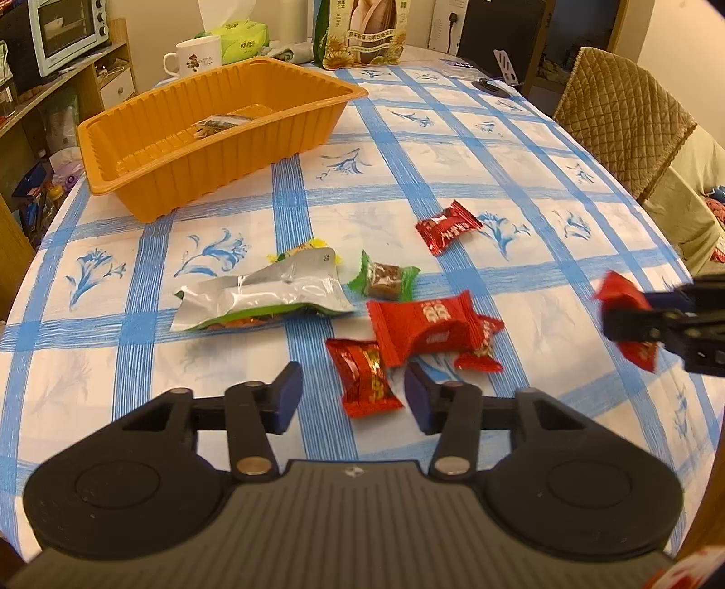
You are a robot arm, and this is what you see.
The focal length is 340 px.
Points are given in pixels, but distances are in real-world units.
How much is the distance from pixel (268, 78) to pixel (299, 59)? No need to be exact.
about 23 cm
pixel (268, 78) or pixel (566, 219) nearer to camera
pixel (566, 219)
What's the depth of pixel (313, 142) in this frame? No need to be exact.
about 33 cm
Please report the distance between the lens and pixel (513, 403). No need to be exact.
about 8 cm
